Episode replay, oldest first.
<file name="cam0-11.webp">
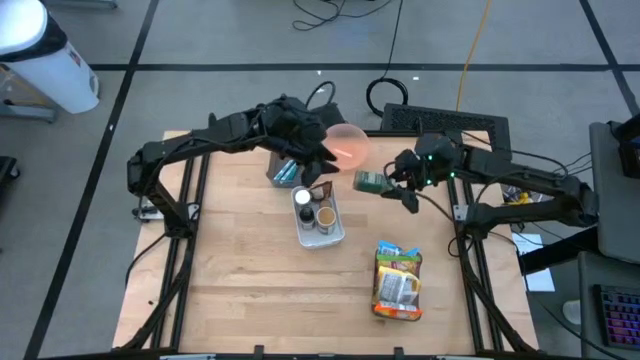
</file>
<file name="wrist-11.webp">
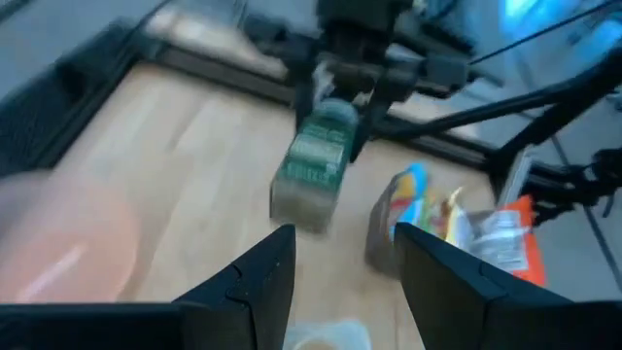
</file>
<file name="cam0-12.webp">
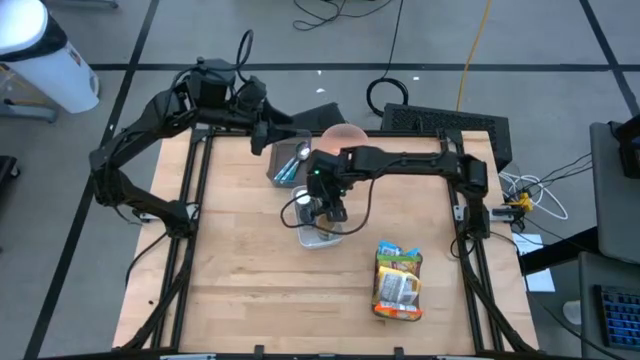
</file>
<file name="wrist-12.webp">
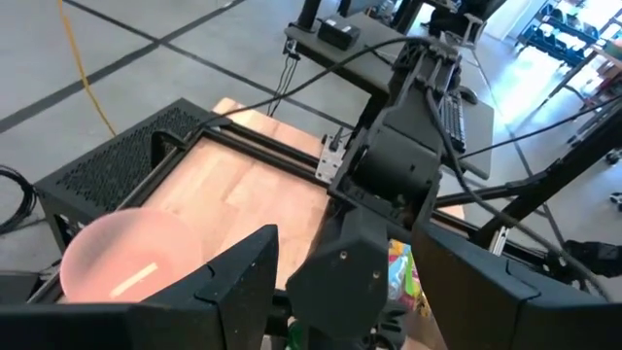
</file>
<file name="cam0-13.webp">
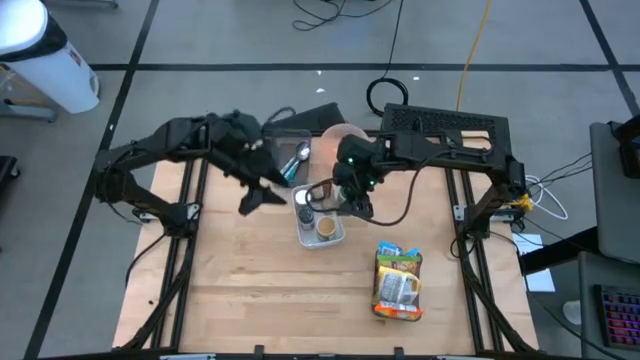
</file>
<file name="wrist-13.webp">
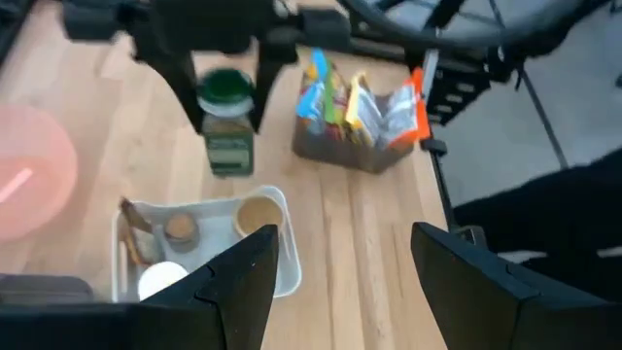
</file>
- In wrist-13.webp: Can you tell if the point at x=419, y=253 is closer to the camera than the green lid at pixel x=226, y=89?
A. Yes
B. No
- A
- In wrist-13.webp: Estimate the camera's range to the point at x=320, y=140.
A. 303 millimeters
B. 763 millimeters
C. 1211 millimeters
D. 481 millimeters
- D
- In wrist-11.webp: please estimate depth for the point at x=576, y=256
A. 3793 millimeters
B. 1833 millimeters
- B
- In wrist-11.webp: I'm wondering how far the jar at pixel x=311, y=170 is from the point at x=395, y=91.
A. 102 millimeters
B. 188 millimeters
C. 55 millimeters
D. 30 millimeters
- A
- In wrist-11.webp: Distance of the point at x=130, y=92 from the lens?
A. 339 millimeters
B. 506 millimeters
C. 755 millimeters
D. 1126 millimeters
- B
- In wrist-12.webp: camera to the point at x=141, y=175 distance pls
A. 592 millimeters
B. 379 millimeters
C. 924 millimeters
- C
